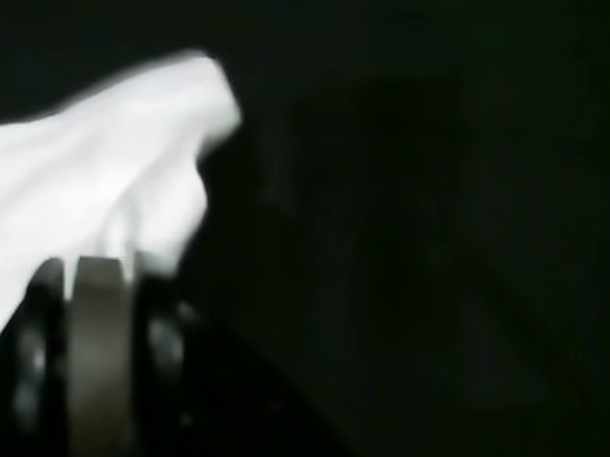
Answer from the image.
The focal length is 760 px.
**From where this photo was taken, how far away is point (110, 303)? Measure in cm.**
~8.6 centimetres

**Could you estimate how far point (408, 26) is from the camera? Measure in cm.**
~22.0 centimetres

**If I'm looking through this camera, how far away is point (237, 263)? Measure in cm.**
~19.9 centimetres

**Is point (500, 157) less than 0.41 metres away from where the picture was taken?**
yes

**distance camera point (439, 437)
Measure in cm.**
~19.8 centimetres

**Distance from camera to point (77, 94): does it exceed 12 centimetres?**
yes

